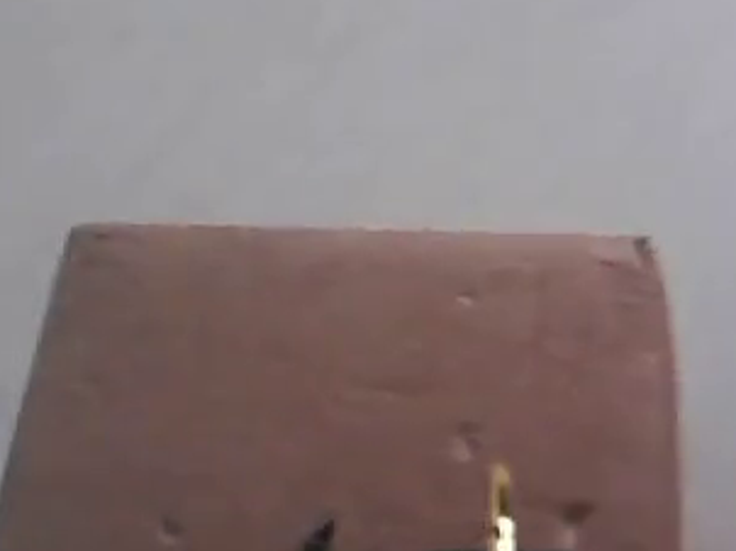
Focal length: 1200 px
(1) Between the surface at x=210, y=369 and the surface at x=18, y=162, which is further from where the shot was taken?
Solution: the surface at x=18, y=162
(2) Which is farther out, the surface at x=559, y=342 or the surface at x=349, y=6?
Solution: the surface at x=349, y=6
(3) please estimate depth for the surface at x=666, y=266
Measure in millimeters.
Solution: 361 millimetres
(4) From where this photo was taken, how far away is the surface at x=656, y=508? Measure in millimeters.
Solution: 218 millimetres
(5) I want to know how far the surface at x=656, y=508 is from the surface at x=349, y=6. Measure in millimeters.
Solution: 269 millimetres
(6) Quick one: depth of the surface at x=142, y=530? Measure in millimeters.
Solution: 237 millimetres
